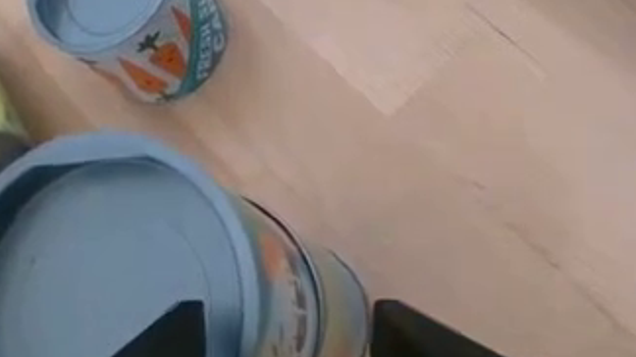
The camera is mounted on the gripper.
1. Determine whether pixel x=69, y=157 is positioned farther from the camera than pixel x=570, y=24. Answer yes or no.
No
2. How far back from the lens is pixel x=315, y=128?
26.1 cm
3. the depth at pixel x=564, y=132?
24.0 cm
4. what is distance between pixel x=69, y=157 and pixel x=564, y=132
18.4 cm
